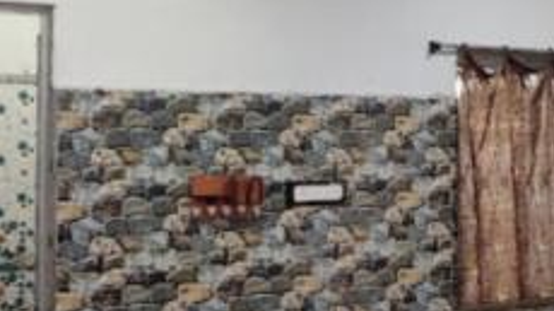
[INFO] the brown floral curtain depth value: 10.3 ft.
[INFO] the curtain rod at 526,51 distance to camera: 10.1 ft.
